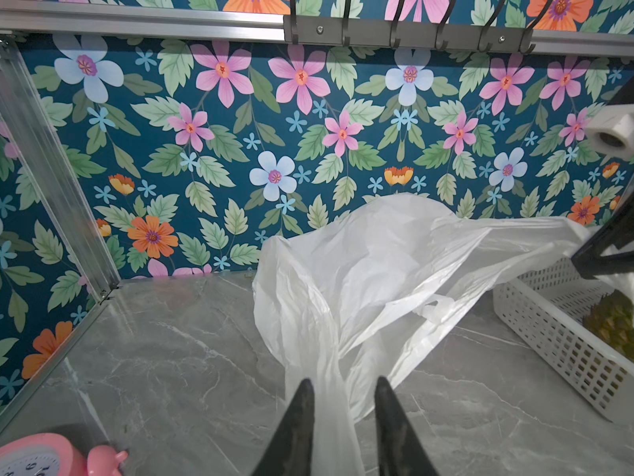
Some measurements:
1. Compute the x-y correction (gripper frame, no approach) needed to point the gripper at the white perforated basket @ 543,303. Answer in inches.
right 9.8 inches, down 5.2 inches
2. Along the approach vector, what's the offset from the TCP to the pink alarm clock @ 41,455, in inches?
2.9 inches
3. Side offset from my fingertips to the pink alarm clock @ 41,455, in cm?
left 28.7 centimetres
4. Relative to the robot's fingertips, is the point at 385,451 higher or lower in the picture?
lower
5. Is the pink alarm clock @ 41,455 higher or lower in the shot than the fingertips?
lower
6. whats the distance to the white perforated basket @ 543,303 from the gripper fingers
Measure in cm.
34.8 centimetres
